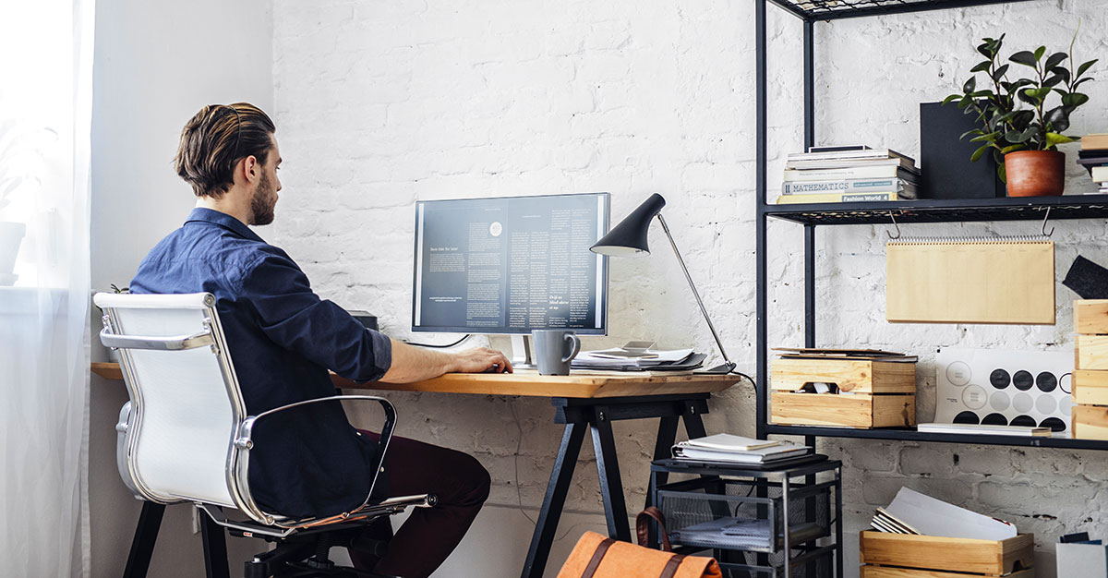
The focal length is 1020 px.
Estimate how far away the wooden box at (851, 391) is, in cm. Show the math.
Endpoints: (768, 390), (916, 391)
Physical size ≈ 31.9 cm
Size in pixels = √((916 - 768)² + (391 - 390)²) = 148 px
Depth = focal length × physical size / size in pixels = 1020 × 31.9 / 148 = 219.9 cm
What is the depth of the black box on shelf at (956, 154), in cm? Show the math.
Endpoints: (958, 102), (958, 199)
Physical size ≈ 21.5 cm
Size in pixels = 199 - 102 = 97 px
Depth = focal length × physical size / size in pixels = 1020 × 21.5 / 97 = 226.1 cm
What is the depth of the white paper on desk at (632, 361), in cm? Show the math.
Endpoints: (575, 358), (687, 357)
Physical size ≈ 25.9 cm
Size in pixels = √((687 - 575)² + (358 - 357)²) = 112 px
Depth = focal length × physical size / size in pixels = 1020 × 25.9 / 112 = 235.9 cm
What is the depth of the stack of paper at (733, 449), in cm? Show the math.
Endpoints: (673, 446), (810, 452)
Physical size ≈ 28.0 cm
Size in pixels = √((810 - 673)² + (452 - 446)²) = 137 px
Depth = focal length × physical size / size in pixels = 1020 × 28.0 / 137 = 208.5 cm
